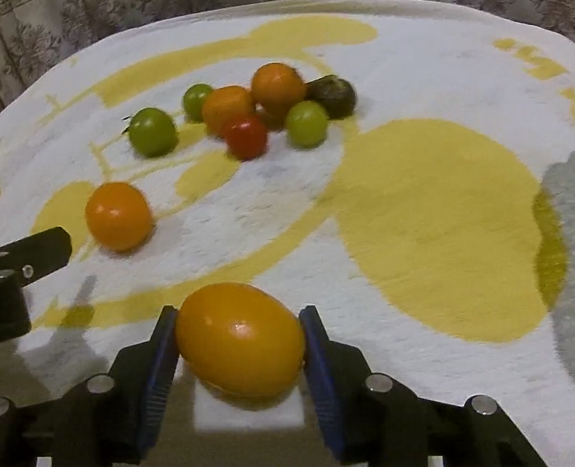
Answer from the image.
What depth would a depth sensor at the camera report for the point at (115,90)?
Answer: ~0.312 metres.
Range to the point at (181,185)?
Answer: ~0.217 metres.
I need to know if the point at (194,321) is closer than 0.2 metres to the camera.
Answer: Yes.
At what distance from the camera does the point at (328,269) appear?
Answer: ~0.166 metres.
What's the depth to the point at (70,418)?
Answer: ~0.057 metres.
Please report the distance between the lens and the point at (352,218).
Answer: ~0.184 metres.
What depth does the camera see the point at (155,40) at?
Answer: ~0.398 metres.
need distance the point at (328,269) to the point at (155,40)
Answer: ~0.402 metres.
